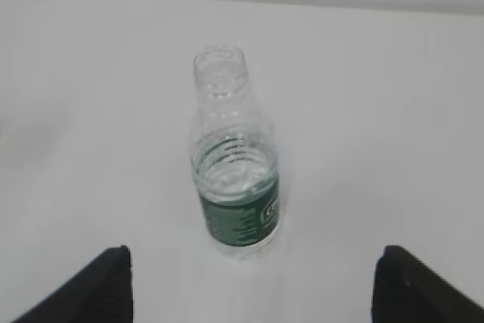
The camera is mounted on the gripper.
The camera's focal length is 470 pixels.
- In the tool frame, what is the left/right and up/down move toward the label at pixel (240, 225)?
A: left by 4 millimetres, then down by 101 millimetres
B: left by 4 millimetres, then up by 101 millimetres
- A
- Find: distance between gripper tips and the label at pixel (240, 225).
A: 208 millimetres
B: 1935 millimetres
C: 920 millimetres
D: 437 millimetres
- A
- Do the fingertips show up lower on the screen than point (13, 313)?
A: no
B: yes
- A
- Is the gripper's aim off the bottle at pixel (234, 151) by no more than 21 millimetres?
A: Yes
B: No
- B
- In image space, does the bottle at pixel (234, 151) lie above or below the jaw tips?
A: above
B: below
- A
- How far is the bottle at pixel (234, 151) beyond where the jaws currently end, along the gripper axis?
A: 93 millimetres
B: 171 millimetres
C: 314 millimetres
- B
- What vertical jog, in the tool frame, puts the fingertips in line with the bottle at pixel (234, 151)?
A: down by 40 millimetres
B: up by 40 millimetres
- A
